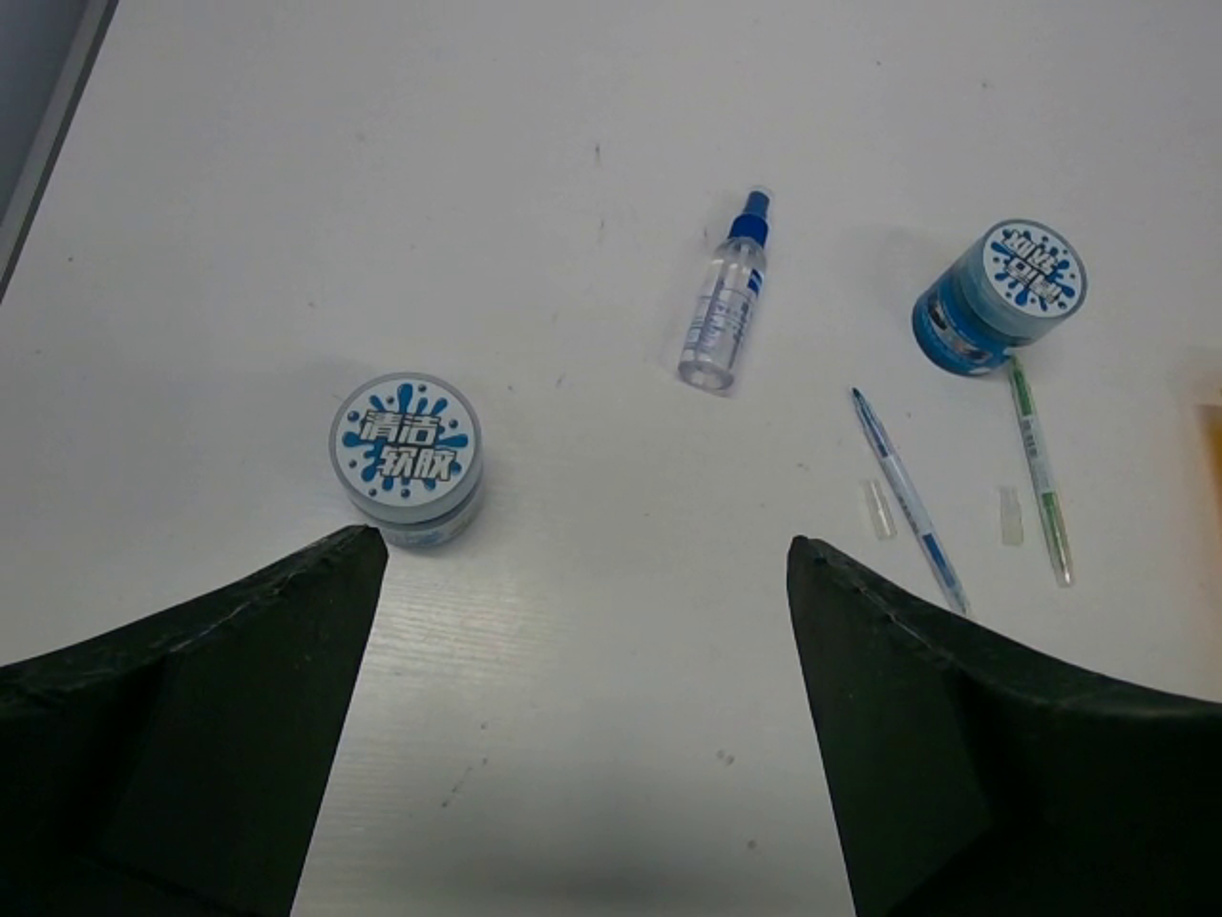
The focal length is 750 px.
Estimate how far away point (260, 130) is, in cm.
43.5
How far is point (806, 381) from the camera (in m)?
0.44
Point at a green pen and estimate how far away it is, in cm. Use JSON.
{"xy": [1028, 425], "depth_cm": 44.6}
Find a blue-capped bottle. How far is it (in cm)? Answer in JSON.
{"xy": [728, 300], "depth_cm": 41.0}
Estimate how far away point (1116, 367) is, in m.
0.47
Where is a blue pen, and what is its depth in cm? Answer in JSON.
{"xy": [919, 516], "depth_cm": 41.8}
